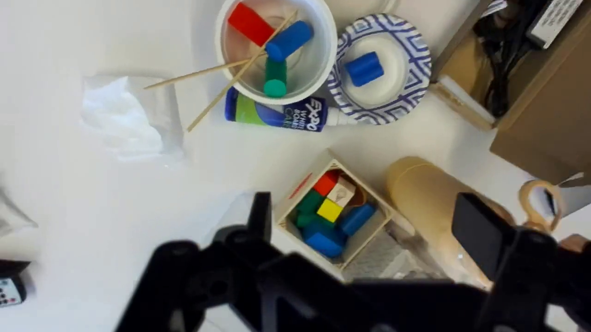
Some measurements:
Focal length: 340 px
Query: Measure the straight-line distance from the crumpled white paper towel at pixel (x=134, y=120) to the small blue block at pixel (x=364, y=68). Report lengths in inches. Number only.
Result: 13.5
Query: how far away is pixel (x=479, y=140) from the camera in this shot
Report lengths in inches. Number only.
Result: 22.3
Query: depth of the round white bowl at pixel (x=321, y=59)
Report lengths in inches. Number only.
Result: 18.3
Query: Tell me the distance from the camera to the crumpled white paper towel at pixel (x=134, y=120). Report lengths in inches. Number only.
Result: 19.5
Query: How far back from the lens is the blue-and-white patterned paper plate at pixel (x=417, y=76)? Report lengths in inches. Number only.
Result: 19.8
